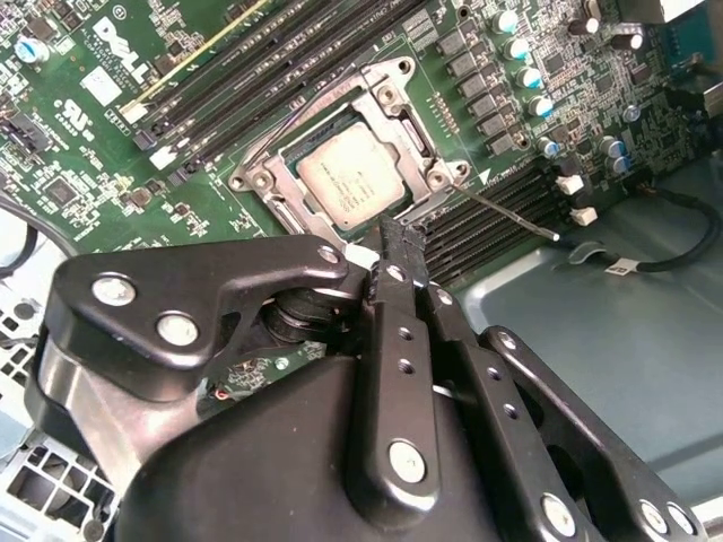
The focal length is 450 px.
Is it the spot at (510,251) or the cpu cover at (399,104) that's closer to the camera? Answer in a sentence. Checking the spot at (510,251) against the cpu cover at (399,104), the one with less depth is the cpu cover at (399,104).
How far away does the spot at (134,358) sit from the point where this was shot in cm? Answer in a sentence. The distance from the camera to the spot at (134,358) comes out to 6.6 cm.
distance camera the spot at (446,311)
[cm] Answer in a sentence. In this image, the depth of the spot at (446,311) is roughly 12.3 cm.
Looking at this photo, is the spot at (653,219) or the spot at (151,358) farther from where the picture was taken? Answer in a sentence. Of the spot at (653,219) and the spot at (151,358), the one sitting further away is the spot at (653,219).
